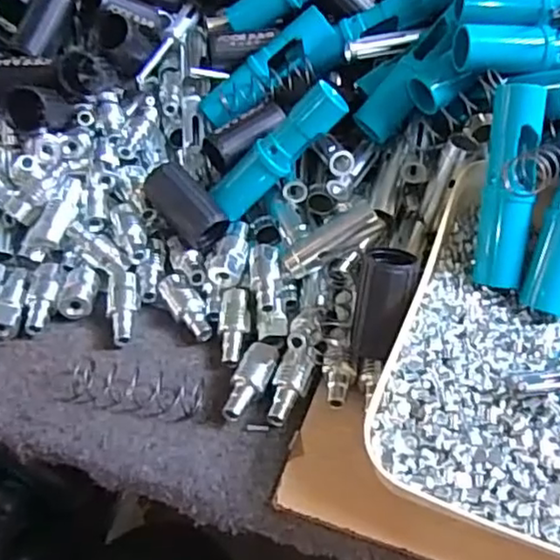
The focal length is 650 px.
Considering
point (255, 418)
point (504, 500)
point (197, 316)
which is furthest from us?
point (197, 316)

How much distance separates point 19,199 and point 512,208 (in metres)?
0.338

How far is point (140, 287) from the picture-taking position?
1.487ft

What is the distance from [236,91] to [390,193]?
0.483 feet

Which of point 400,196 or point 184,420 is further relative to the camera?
point 400,196

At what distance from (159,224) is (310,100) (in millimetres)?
149

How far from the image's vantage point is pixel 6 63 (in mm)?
524

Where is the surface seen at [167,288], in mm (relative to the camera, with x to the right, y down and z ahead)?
(-77, 5, 454)

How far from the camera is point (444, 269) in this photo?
40.5 centimetres

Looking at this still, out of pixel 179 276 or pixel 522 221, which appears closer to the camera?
pixel 522 221

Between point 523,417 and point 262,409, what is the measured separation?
0.151 meters

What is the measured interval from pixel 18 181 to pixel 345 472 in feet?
1.018

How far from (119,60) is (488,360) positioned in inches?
14.95

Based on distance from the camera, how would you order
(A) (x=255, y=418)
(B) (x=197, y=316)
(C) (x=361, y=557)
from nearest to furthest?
(C) (x=361, y=557) < (A) (x=255, y=418) < (B) (x=197, y=316)

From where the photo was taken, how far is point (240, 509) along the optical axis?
369mm

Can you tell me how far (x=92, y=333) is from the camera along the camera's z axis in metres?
0.447

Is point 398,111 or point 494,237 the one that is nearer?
point 494,237

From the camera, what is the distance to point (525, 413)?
330mm

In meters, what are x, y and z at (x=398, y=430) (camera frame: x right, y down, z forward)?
(0.061, 0.077, 0.338)

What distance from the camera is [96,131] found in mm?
515

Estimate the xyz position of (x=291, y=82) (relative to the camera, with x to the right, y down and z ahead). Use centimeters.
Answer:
(0.9, -15.5, 49.9)

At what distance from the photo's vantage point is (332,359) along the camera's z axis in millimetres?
401

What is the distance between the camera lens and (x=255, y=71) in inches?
19.63
